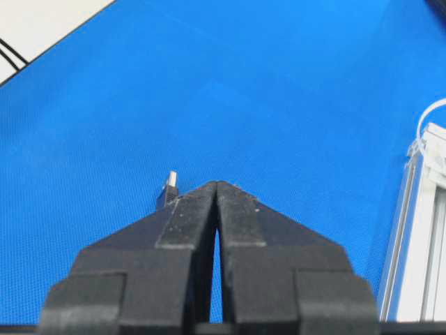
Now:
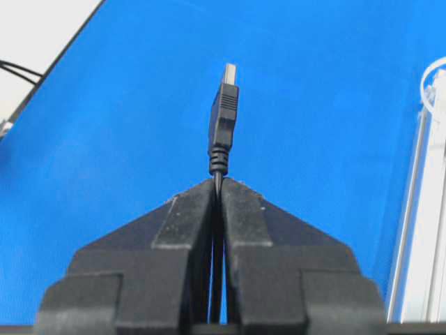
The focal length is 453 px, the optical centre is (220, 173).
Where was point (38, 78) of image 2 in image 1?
[23, 65]
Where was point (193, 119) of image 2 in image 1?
[181, 130]
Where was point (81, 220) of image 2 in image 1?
[43, 208]
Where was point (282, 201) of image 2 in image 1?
hidden
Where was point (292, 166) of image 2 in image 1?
[278, 192]
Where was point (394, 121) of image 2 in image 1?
[382, 168]
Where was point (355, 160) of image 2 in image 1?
[342, 197]
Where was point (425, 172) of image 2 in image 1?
[415, 214]
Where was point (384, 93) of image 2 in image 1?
[372, 140]
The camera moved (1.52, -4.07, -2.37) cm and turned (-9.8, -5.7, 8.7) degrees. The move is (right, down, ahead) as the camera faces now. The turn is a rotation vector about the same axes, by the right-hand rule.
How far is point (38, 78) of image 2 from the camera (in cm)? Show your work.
Match in image 1: (23, 65)
Lens distortion: small
With the camera's turn undone = (23, 65) rotated by (9.8, 5.7, -8.7) degrees = (46, 14)
Disparity in y = 14 - 78 = -64 px
Pixels from centre = 14 - 173 = -159 px
Depth = (focal length * move down - pixels from centre * move ahead) / disparity = (453 * (-4.07) - (-159) * (-2.37)) / (-64) = (-1843.71 - 376.83) / (-64) = -2220.54 / (-64) = 34.7 cm
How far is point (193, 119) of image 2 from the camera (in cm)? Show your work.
Match in image 1: (181, 130)
Lens distortion: small
With the camera's turn undone = (181, 130) rotated by (9.8, 5.7, -8.7) degrees = (213, 54)
Disparity in y = 54 - 119 = -65 px
Pixels from centre = 54 - 173 = -119 px
Depth = (focal length * move down - pixels from centre * move ahead) / disparity = (453 * (-4.07) - (-119) * (-2.37)) / (-65) = (-1843.71 - 282.03) / (-65) = -2125.74 / (-65) = 32.7 cm
